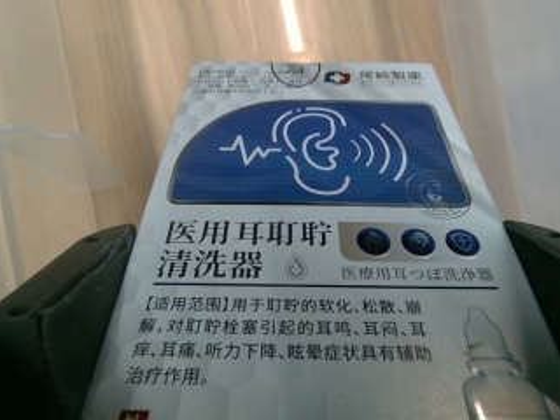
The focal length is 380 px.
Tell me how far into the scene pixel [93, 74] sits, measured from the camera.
171 millimetres.
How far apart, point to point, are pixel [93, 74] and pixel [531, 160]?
245 millimetres.
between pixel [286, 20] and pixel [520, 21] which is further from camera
Pixel [520, 21].
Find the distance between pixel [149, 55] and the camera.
177 millimetres.
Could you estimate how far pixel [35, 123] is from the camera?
165 millimetres.
